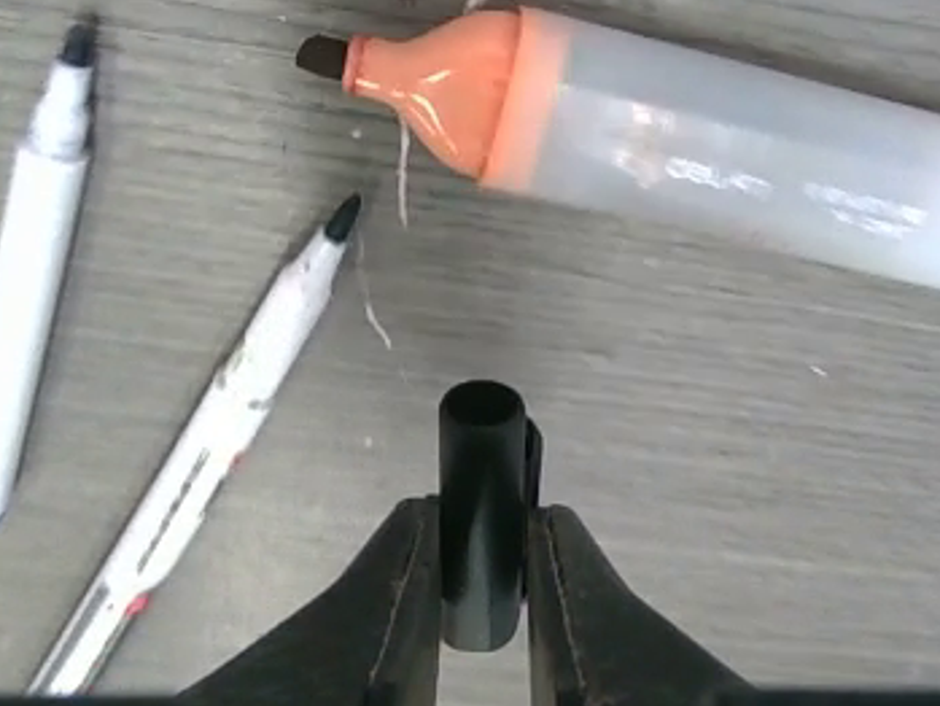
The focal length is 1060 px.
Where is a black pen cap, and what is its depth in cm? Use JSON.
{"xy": [483, 505], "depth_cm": 13.6}
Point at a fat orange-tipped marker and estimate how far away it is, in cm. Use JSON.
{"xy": [731, 154], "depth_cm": 13.6}
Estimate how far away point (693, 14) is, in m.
0.14
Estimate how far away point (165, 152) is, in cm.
14.6
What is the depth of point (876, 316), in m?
0.17
